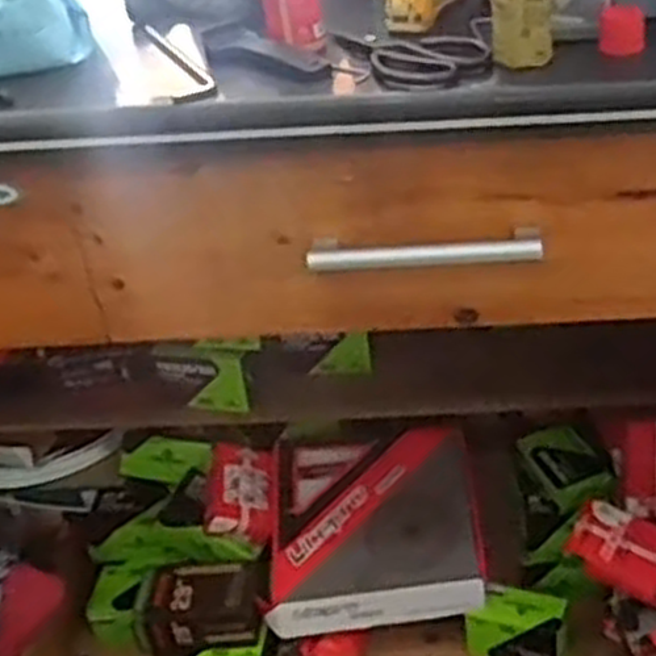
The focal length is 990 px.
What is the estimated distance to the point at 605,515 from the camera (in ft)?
3.659

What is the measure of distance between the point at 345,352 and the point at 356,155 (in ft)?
1.727

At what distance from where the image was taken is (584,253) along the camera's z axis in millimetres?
786

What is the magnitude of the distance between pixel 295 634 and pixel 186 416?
1.002 ft

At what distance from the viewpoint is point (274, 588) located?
1.212 m

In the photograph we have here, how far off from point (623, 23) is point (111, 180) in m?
0.415

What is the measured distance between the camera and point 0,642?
47.59 inches

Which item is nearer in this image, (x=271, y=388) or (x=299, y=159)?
(x=299, y=159)

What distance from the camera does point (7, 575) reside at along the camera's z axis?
1.193 m

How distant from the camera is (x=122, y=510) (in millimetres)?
1412

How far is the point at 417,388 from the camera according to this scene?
1269 millimetres

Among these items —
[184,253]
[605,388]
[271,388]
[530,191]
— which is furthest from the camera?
[271,388]

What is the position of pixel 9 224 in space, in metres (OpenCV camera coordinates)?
(-0.253, -0.085, 0.842)

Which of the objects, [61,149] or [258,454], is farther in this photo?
[258,454]

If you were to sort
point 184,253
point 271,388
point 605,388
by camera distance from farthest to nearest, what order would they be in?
point 271,388
point 605,388
point 184,253

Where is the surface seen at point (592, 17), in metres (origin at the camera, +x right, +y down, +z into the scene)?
(0.202, -0.238, 0.735)

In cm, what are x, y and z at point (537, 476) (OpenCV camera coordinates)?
(27.5, 19.5, 128.0)

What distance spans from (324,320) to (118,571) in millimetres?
663

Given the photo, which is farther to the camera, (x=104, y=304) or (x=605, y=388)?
(x=605, y=388)

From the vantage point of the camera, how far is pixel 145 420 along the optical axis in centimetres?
132.0

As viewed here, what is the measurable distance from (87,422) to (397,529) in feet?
1.402

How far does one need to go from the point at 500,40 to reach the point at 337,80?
0.127 meters

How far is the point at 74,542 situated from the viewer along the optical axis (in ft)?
4.482
